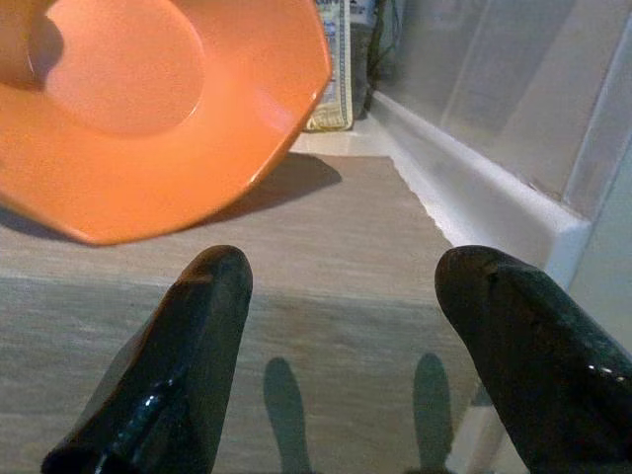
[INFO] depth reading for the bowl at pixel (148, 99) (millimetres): 221
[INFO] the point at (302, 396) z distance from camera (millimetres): 161
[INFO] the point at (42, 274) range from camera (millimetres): 146
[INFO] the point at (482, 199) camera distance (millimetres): 196
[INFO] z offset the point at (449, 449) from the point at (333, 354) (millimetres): 26
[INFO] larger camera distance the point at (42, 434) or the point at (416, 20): point at (416, 20)
